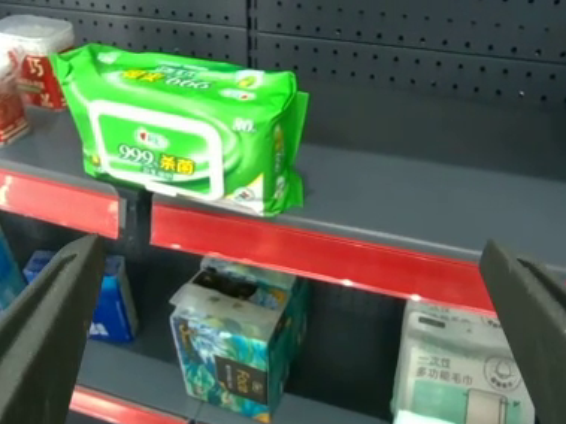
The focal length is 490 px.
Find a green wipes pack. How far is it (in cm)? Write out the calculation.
Location: (188, 123)
Edge pixels: (71, 114), (298, 147)
Size in pixels = sqrt((298 - 71)**2 + (147 - 114)**2) = 229 px
True size ~ 18.5 cm
Distance = focal length * true size / size in pixels = 490 * 18.5 / 229 = 39.6 cm
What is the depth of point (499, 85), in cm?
56.1
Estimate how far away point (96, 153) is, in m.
0.420
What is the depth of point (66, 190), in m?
0.453
